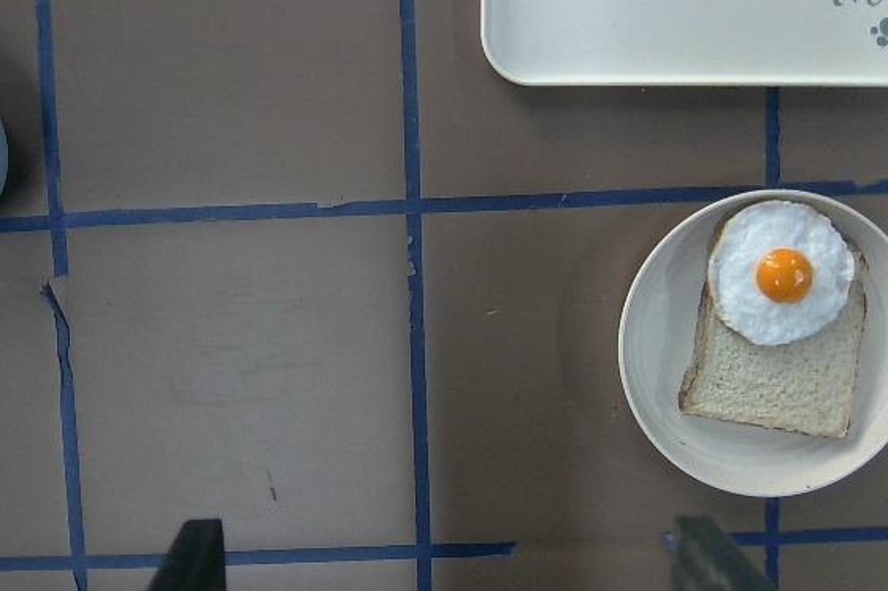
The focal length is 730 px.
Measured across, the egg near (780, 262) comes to 9.0 cm.
